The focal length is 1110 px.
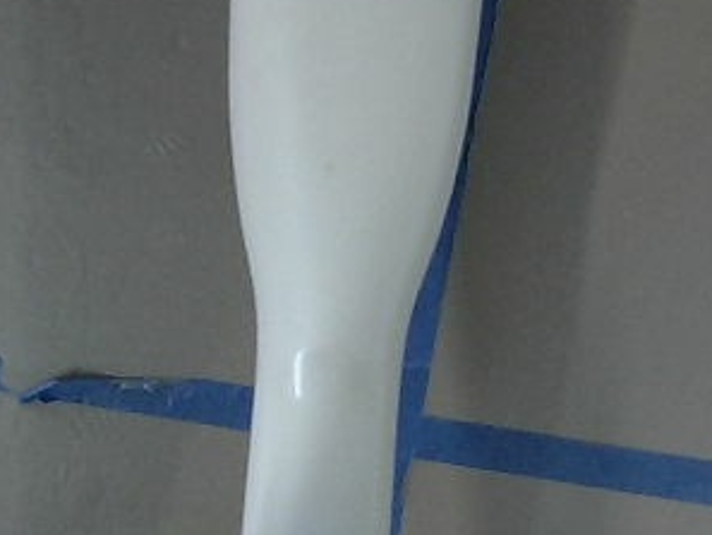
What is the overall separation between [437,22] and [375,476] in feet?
0.224

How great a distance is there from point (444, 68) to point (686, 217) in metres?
0.081

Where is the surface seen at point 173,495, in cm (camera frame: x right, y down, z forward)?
(-3.9, 4.9, 23.6)

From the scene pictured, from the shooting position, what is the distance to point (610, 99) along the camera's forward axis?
8.63 inches

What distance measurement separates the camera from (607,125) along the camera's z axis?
22.0 cm

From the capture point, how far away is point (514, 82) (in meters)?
0.218

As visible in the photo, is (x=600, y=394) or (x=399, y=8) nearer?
(x=399, y=8)

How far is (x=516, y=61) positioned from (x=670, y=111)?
0.032 metres

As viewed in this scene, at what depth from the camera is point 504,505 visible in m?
0.236

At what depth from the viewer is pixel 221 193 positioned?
22.3 centimetres

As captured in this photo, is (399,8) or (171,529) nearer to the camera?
(399,8)

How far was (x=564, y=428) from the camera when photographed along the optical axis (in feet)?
0.762

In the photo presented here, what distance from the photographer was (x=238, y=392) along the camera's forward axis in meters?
0.231

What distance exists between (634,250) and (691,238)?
0.012 meters

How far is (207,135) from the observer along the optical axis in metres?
0.221

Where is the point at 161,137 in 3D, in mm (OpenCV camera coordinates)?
(-38, -26, 221)

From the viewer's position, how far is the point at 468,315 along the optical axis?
0.746 feet

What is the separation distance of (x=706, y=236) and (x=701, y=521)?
0.202 ft

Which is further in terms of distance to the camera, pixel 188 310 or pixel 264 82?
pixel 188 310

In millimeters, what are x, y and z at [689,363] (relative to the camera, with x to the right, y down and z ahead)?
(69, 20, 230)

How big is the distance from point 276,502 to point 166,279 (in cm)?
7.2
